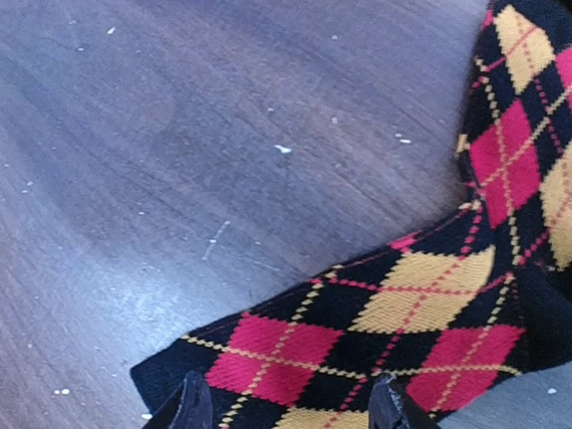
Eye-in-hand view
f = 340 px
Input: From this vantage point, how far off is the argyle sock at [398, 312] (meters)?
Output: 0.112 m
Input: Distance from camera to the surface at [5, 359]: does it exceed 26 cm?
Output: nope
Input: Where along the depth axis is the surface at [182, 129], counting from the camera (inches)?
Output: 5.4 in
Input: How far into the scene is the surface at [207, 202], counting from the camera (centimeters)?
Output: 13.3 cm
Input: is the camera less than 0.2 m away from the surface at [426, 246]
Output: yep
